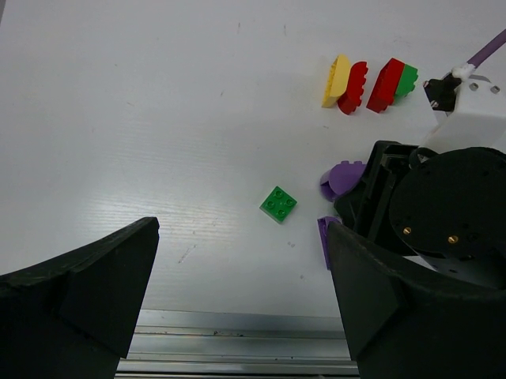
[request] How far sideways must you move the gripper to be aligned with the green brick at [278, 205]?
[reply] 3.5 cm to the right
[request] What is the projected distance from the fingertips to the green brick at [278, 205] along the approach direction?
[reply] approx. 13.8 cm
